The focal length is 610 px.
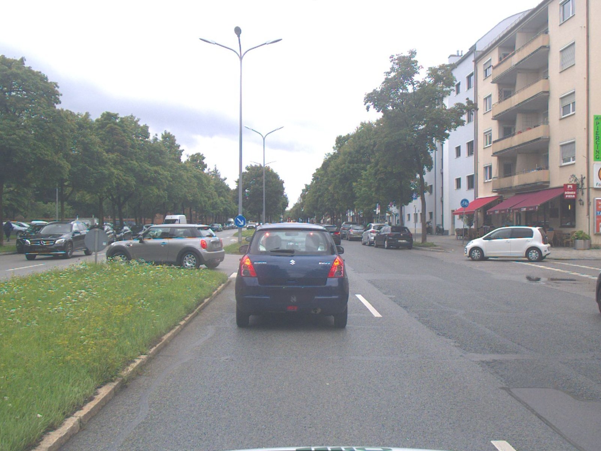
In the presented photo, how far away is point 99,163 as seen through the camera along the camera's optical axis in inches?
1833

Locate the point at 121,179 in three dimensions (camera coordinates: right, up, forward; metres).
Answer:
(-15.60, 3.81, 53.31)

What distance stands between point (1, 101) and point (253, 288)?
32.7 m

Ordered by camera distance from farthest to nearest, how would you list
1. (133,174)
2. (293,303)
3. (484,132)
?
(133,174)
(484,132)
(293,303)

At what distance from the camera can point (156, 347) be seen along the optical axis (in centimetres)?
700

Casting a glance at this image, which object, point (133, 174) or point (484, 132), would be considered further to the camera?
point (133, 174)

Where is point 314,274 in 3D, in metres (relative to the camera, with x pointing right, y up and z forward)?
(0.21, -0.67, 8.65)

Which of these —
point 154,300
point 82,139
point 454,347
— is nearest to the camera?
point 454,347

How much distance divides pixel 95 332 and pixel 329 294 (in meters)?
3.44

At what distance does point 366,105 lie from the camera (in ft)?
132

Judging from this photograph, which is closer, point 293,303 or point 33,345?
point 33,345

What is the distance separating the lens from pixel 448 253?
105 ft

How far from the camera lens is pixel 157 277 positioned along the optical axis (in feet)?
41.5

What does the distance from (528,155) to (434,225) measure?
2404cm

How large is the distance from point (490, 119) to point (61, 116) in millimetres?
32380

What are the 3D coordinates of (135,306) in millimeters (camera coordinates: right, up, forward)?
(-2347, -1098, 8703)

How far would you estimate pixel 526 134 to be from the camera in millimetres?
40572

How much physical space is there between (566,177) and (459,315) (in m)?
29.2

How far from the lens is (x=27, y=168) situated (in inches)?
1508

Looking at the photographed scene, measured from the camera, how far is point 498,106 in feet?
151

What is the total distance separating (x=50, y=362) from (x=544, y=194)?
3588cm

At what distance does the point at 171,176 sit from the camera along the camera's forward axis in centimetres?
7490

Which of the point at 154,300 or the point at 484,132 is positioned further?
the point at 484,132
